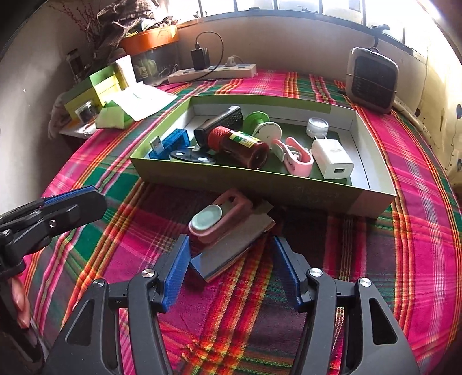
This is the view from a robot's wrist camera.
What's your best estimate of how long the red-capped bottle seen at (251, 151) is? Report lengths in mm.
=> Probably 62 millimetres.
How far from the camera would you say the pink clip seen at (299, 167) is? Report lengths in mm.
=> Depth: 149 millimetres.
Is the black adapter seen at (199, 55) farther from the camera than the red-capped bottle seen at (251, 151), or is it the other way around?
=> The black adapter is farther.
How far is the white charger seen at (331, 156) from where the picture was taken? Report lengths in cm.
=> Depth: 14.4 centimetres.
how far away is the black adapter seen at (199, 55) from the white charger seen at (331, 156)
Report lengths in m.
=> Roughly 0.461 metres in a straight line.
